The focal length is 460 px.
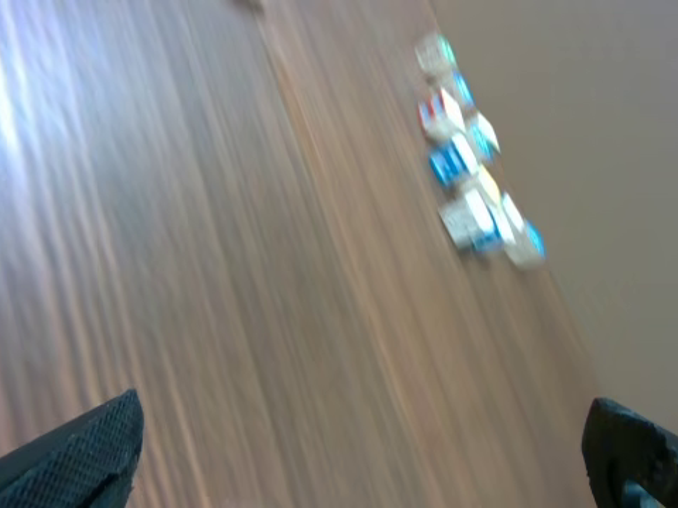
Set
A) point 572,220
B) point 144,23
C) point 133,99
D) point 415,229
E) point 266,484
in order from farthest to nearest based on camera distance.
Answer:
point 572,220 → point 415,229 → point 144,23 → point 133,99 → point 266,484

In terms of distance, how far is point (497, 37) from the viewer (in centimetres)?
57.6

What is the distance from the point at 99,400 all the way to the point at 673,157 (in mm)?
557

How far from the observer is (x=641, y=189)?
1.597 feet

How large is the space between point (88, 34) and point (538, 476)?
39.6 cm

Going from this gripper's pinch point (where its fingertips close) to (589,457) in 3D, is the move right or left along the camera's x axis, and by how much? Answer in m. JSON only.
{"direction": "right", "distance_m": 0.046}

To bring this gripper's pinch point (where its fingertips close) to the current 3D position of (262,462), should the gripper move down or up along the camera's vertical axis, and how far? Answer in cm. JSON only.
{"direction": "down", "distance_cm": 4.8}

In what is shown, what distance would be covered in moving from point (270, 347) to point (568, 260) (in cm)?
45.9

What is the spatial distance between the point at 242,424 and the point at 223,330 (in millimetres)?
38

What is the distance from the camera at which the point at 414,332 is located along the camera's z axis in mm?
292

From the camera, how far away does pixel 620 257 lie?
0.505 meters

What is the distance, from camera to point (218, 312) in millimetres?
194

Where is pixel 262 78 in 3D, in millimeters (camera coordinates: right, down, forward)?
(-45, -105, 275)

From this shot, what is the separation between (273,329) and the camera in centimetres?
21.1

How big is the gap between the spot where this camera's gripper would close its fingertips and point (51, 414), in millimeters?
102

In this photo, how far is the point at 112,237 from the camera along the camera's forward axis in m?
0.174

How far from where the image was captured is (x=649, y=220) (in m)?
0.485

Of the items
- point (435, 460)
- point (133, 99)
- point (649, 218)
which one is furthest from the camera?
point (649, 218)

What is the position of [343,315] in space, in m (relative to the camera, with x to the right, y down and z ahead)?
(0.003, 0.033, 0.249)

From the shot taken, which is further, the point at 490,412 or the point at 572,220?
the point at 572,220

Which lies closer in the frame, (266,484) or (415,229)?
(266,484)

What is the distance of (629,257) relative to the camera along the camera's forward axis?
50.0 centimetres

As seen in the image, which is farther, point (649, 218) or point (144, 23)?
point (649, 218)

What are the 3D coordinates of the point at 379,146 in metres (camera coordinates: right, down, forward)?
(0.031, -0.083, 0.352)

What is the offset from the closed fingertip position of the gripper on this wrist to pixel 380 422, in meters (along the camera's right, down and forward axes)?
(0.017, 0.053, 0.143)

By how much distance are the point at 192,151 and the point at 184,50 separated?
2.42 inches

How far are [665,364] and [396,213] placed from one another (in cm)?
38.6
